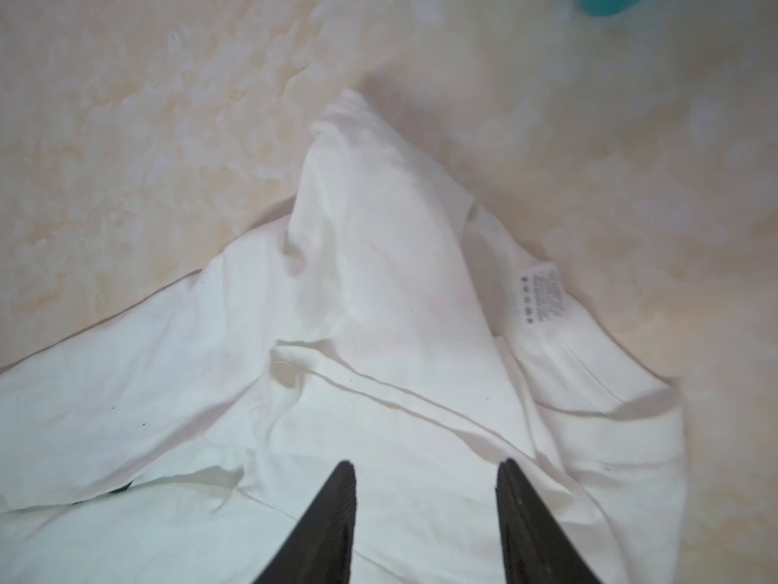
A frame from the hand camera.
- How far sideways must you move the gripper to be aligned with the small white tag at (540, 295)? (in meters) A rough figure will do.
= right: 0.07
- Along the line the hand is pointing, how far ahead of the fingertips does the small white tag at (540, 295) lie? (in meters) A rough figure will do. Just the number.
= 0.09
